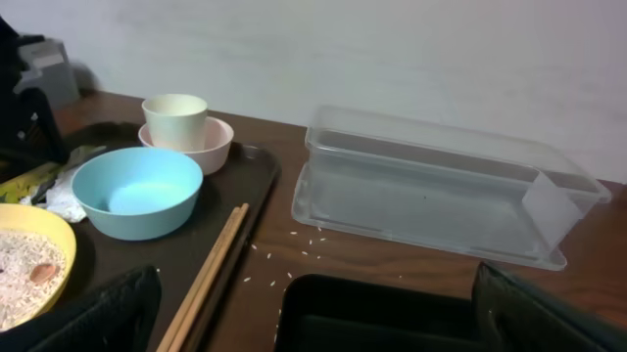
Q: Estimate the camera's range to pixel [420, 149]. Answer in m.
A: That's 0.442 m.
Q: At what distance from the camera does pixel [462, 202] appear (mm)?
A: About 357 mm from the camera.
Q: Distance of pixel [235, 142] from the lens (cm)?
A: 49.9 cm from the camera.
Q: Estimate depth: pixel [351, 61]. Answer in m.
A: Roughly 0.551 m from the viewpoint.
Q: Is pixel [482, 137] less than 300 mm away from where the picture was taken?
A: no
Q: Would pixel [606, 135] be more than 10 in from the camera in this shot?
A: yes
